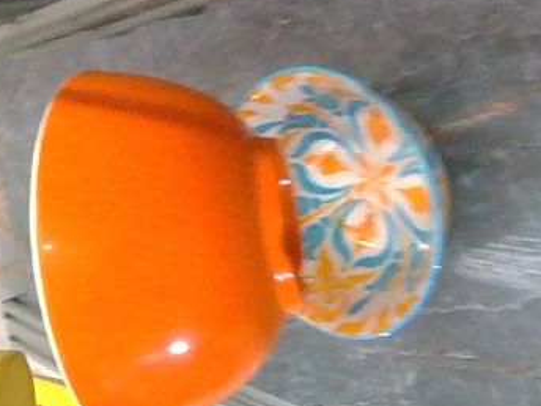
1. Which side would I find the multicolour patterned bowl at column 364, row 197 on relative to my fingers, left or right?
right
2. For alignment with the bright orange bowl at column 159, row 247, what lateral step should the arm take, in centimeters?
3.7 centimeters to the left
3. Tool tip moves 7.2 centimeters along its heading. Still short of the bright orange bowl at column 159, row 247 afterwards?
no
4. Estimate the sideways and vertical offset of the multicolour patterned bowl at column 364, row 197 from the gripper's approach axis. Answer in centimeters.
2.6 centimeters to the right, 8.4 centimeters down
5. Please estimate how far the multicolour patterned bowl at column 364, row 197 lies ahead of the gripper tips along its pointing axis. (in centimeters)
19.7 centimeters
